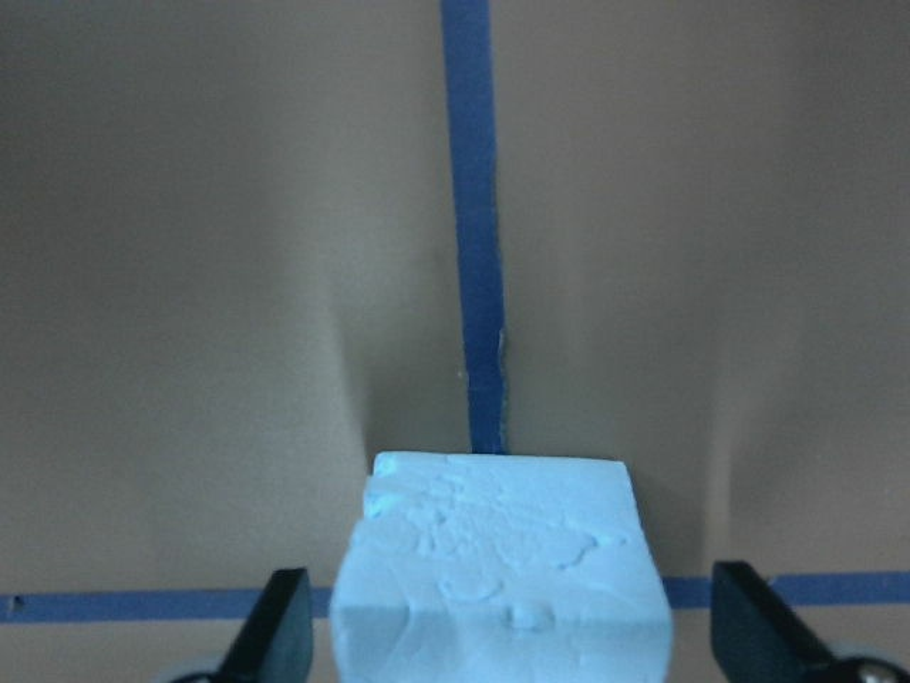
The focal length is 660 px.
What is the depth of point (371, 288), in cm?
15.7
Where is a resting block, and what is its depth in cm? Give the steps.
Pixel: (494, 568)
Edge pixels: (341, 567), (653, 567)
Apparent size = 653 - 341 = 312 px
True size ≈ 5.8 cm
Depth = focal length * true size / apparent size = 660 * 5.8 / 312 = 12.3 cm
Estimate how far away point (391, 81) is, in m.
0.143
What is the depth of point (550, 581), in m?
0.120
